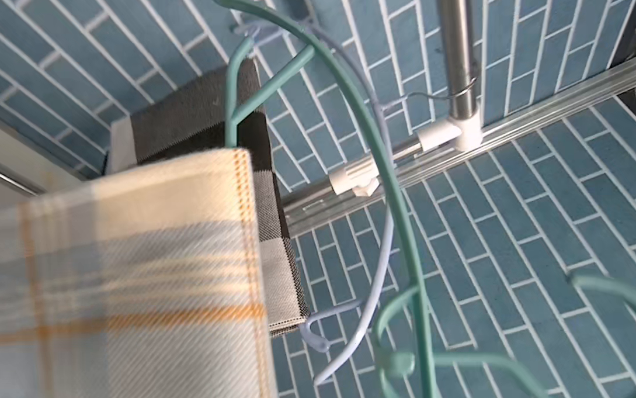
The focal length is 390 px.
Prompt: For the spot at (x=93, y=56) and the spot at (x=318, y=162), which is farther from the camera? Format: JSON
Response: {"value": "spot at (x=318, y=162)"}

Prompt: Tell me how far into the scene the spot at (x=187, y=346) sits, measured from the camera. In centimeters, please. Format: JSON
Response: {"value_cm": 18.3}

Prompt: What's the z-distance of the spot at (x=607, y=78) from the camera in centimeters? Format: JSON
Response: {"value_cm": 82.5}

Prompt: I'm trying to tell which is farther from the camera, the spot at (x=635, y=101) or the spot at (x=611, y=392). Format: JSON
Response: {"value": "spot at (x=635, y=101)"}

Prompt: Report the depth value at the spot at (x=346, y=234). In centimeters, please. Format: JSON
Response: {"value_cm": 86.2}

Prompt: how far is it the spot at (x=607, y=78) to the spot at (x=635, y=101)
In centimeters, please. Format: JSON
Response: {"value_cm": 5.6}

